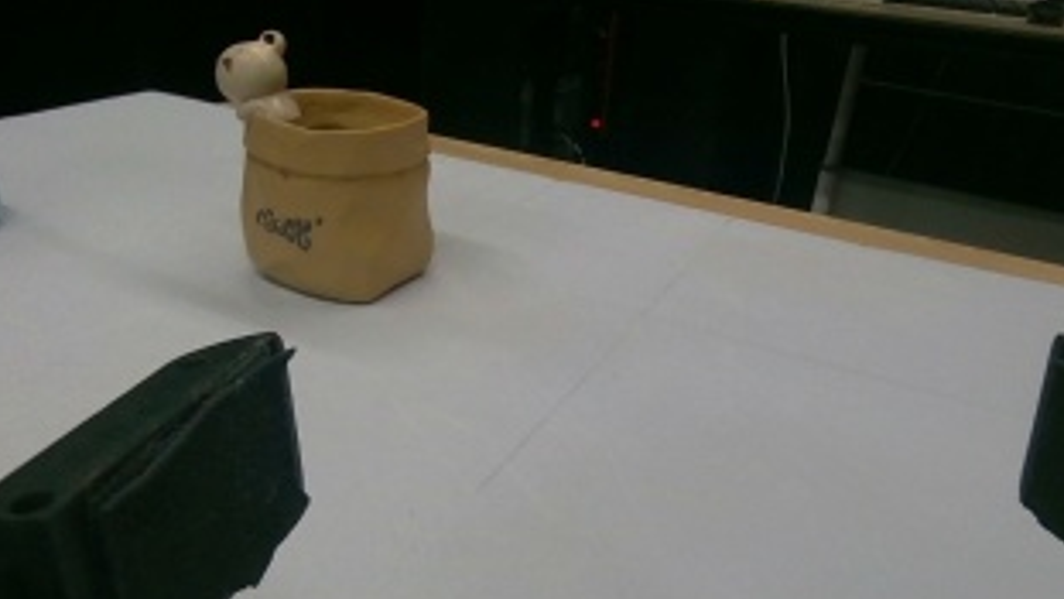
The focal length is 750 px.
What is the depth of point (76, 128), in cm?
52.8
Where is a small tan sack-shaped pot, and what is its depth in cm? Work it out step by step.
Location: (333, 179)
Endpoints: (244, 195), (425, 195)
Size in the image = 425 − 244 = 181 px
Real size ≈ 7.7 cm
Distance = focal length × real size / size in the image = 750 × 7.7 / 181 = 31.9 cm
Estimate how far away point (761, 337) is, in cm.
32.8
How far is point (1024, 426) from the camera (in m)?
0.28
